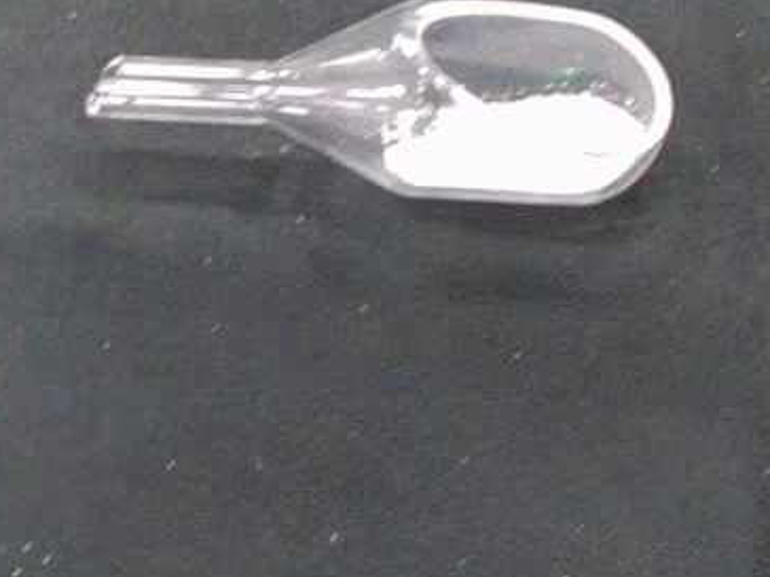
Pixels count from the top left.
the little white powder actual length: 0.045m
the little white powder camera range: 0.229m
